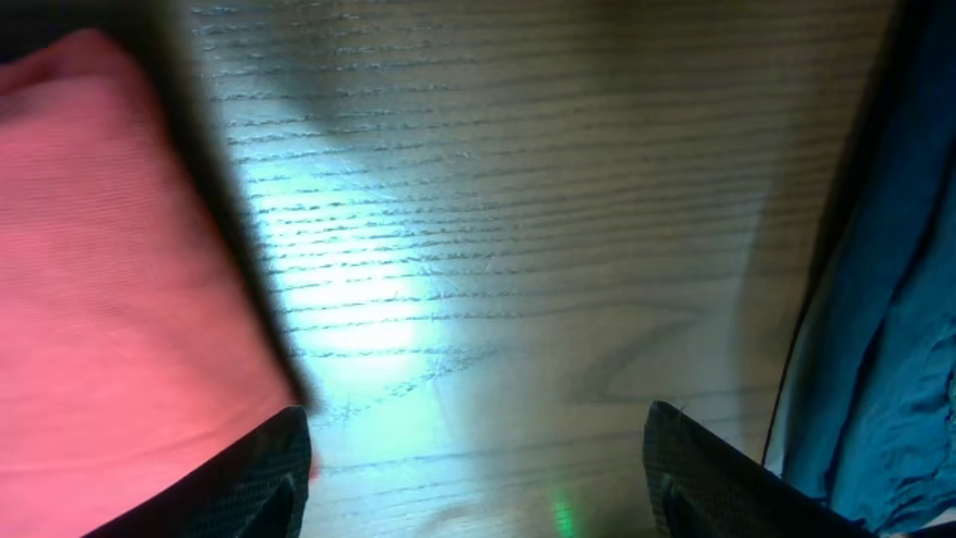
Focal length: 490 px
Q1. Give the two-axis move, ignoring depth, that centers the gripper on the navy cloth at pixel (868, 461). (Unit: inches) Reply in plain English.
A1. Adjust 7.7 inches to the right and 4.5 inches down.

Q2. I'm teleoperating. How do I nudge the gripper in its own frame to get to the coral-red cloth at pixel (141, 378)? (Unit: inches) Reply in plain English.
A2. Measured from the fingertips in the gripper's frame, the coral-red cloth at pixel (141, 378) lies 4.3 inches to the left, 1.1 inches down and 2.2 inches forward.

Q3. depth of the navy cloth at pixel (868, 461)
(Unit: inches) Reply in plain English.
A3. Close to 9.4 inches.

